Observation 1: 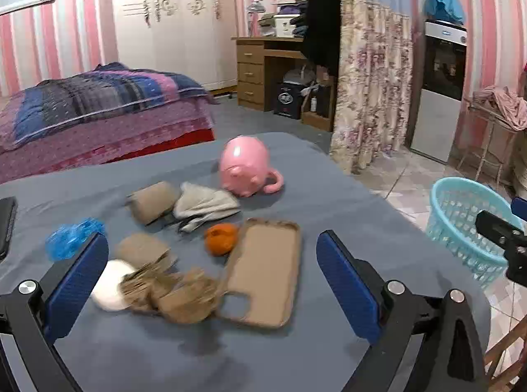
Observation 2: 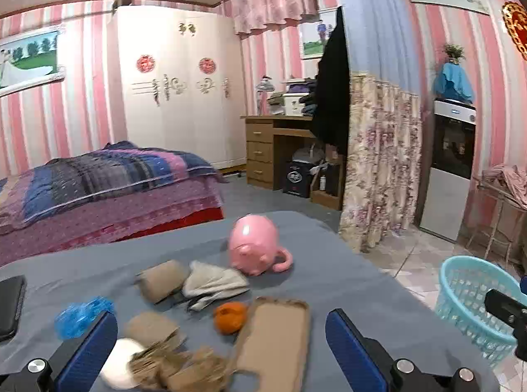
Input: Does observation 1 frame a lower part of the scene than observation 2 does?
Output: Yes
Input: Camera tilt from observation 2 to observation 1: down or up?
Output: Down
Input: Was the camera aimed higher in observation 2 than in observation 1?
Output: Yes
